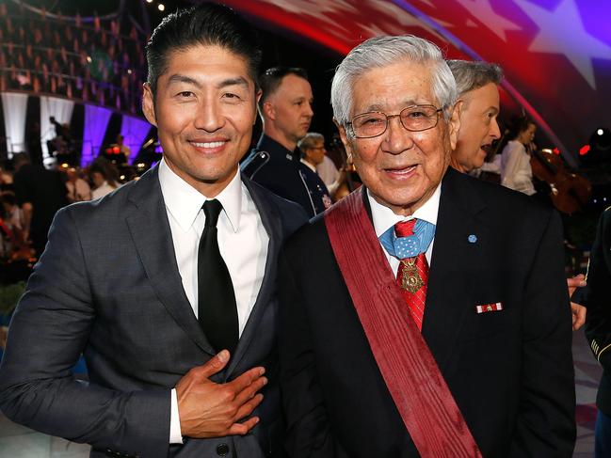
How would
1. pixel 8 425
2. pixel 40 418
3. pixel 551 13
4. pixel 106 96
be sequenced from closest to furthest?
pixel 40 418 → pixel 8 425 → pixel 551 13 → pixel 106 96

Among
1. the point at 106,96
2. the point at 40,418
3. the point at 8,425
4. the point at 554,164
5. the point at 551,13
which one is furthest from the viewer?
the point at 106,96

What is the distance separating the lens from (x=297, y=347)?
1.67m

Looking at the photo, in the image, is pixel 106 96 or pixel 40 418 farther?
pixel 106 96

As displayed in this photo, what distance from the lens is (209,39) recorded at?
1.73 m

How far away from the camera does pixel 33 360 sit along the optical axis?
1586 millimetres

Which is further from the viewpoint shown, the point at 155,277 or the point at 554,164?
the point at 554,164

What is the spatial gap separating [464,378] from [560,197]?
7.69 metres

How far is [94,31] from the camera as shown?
18.4m

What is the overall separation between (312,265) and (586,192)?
7991mm

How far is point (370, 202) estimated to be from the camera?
1735 millimetres

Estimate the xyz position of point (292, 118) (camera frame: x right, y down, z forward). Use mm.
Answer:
(-82, -692, 4238)

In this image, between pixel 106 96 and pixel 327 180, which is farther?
pixel 106 96

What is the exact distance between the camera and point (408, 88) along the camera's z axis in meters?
1.59

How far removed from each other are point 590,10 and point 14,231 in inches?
369

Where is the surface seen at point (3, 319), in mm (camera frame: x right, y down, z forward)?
(-2369, 709, 5336)

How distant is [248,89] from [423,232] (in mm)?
592

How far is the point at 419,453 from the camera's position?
1.52 metres

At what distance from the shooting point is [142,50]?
60.1ft

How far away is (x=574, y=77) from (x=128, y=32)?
39.5ft

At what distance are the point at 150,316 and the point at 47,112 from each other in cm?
2318

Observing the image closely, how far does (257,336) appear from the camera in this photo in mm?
1748

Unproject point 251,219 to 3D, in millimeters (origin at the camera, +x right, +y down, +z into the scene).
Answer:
(-153, -27, 1935)
